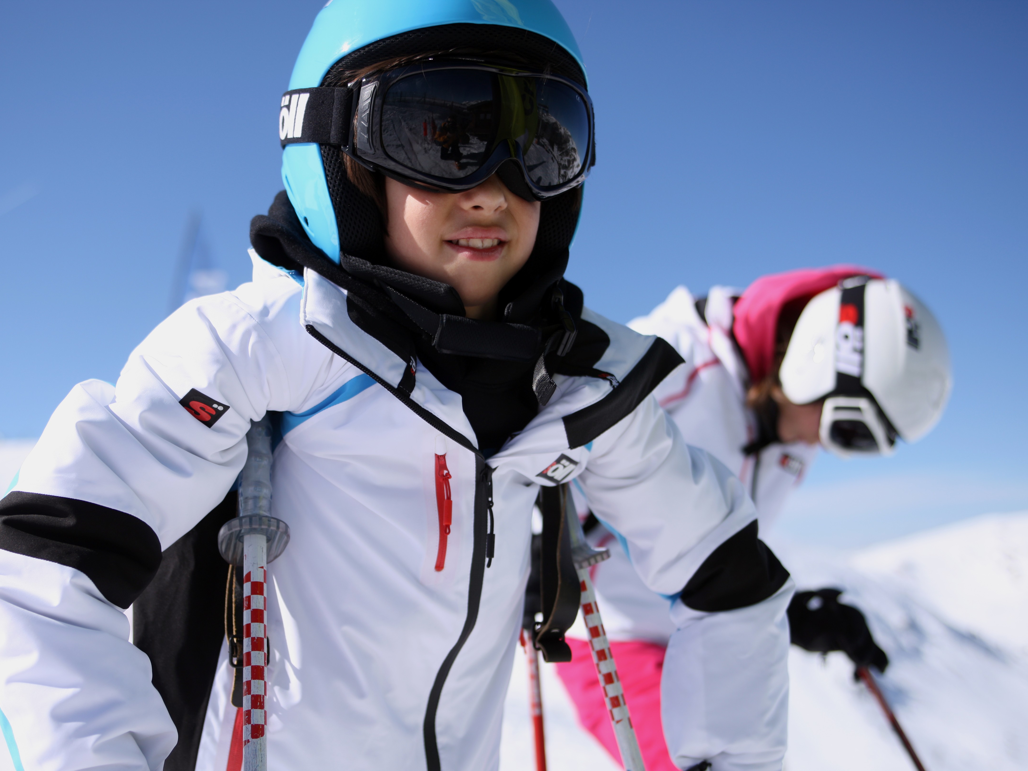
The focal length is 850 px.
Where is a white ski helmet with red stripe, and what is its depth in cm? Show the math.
Location: (868, 365)
Edge pixels: (839, 285), (891, 453)
Size in pixels = √((891 - 839)² + (453 - 285)²) = 176 px
True size ≈ 23.9 cm
Depth = focal length × true size / size in pixels = 850 × 23.9 / 176 = 115.4 cm
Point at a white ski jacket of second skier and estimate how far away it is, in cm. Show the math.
Location: (709, 430)
Edge pixels: (653, 639), (733, 290)
Size in pixels = √((733 - 653)² + (639 - 290)²) = 358 px
True size ≈ 47.7 cm
Depth = focal length × true size / size in pixels = 850 × 47.7 / 358 = 113.3 cm
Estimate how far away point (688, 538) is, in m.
0.712
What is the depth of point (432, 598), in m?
0.610
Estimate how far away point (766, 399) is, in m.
1.158
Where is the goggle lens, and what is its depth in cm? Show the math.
Location: (484, 122)
Edge pixels: (383, 116), (589, 132)
Size in pixels = √((589 - 383)² + (132 - 116)²) = 207 px
True size ≈ 14.7 cm
Depth = focal length × true size / size in pixels = 850 × 14.7 / 207 = 60.4 cm
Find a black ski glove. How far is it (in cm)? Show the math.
Location: (833, 628)
Edge pixels: (791, 601), (887, 662)
Size in pixels = √((887 - 791)² + (662 - 601)²) = 114 px
True size ≈ 14.3 cm
Depth = focal length × true size / size in pixels = 850 × 14.3 / 114 = 106.6 cm
